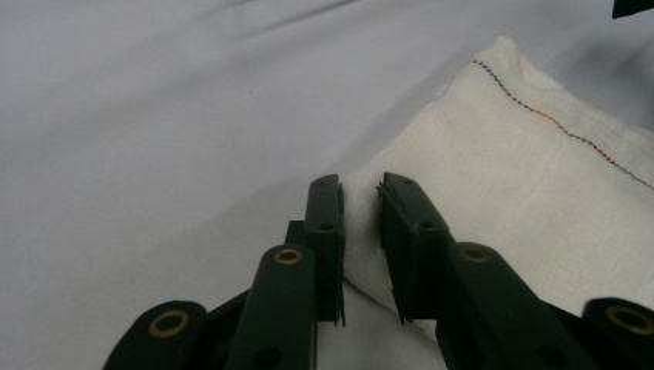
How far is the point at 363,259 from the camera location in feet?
0.299

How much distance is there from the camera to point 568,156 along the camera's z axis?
11.8 centimetres

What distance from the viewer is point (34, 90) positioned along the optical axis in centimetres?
11.6

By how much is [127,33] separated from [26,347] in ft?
0.379

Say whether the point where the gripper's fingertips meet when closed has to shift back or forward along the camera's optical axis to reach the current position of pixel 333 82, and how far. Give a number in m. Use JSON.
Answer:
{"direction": "forward", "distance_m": 0.033}

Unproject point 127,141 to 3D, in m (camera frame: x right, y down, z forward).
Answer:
(-0.069, -0.015, 0.114)

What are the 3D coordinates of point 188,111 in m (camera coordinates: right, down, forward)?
(-0.052, -0.027, 0.125)

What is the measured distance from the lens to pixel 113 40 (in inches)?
5.22

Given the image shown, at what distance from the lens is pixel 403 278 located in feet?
0.251

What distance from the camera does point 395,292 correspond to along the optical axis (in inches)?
3.19

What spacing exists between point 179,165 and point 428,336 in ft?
0.315

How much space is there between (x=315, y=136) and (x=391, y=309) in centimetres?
6.9

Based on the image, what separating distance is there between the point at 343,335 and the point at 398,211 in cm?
4.5

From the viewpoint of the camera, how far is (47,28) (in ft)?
0.423

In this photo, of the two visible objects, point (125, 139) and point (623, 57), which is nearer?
point (125, 139)

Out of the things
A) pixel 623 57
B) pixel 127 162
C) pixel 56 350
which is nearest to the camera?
pixel 56 350

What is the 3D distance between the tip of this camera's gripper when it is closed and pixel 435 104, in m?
0.045

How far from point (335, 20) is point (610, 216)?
13.9 cm

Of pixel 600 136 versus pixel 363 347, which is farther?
pixel 600 136

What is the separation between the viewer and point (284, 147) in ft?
0.414

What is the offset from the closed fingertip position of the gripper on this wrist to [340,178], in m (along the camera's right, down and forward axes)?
(-0.005, -0.010, 0.011)

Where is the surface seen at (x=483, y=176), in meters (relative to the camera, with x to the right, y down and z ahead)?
(0.049, -0.003, 0.104)

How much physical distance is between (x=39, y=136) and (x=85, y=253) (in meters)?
0.045

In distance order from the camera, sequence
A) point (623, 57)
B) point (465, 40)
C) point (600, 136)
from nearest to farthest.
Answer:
1. point (600, 136)
2. point (465, 40)
3. point (623, 57)

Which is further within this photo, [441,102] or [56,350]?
[441,102]

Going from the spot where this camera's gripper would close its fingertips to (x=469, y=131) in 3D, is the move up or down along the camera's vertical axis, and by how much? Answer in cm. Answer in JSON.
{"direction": "up", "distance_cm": 2.5}

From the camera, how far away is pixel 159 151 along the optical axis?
115mm
